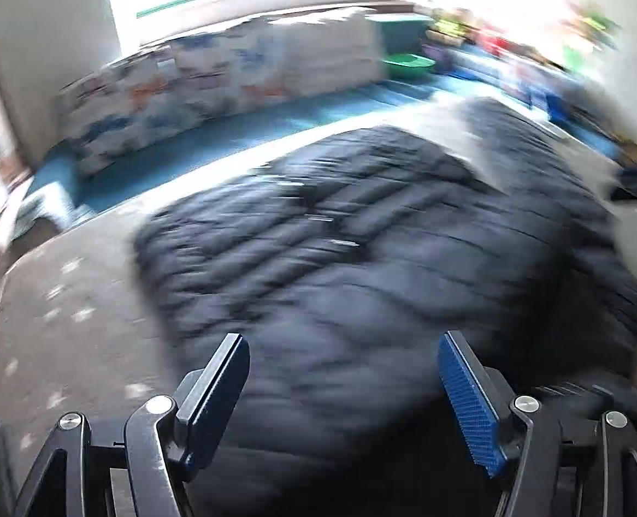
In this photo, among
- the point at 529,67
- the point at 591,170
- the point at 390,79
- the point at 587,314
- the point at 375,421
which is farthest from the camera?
the point at 390,79

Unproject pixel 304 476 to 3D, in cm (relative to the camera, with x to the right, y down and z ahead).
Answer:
(-1.2, 14.3, 18.6)

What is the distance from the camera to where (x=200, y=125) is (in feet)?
5.459

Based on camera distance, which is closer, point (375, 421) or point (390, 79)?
point (375, 421)

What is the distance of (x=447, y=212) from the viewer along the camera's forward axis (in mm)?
375

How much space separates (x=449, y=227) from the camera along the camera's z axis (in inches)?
13.84

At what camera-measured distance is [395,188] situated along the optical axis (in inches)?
16.53

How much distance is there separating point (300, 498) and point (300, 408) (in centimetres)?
6.7

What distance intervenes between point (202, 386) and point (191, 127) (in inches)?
73.23

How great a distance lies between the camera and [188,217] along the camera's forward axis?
42.5cm

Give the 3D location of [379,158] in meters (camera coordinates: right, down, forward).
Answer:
(0.089, -0.146, 0.469)

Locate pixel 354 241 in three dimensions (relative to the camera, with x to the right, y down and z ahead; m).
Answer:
(0.039, -0.019, 0.366)

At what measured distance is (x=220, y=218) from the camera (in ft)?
1.363

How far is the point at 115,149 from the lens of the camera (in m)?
1.506

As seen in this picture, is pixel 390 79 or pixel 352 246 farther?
pixel 390 79

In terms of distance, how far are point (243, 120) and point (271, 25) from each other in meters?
0.562

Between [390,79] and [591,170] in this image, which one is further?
[390,79]

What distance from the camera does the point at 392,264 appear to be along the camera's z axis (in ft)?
1.068

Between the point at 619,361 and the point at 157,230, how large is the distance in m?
0.577

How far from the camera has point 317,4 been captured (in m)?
2.184

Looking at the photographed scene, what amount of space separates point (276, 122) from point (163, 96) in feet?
2.104

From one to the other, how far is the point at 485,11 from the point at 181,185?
2.308 metres

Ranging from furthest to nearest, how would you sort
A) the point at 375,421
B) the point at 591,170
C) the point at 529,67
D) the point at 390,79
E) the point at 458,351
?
the point at 390,79 → the point at 529,67 → the point at 591,170 → the point at 375,421 → the point at 458,351
